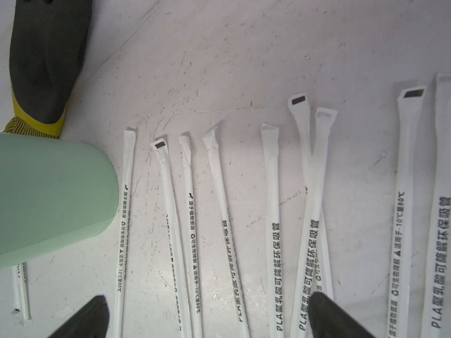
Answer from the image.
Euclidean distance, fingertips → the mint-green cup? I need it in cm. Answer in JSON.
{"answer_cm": 14.4}
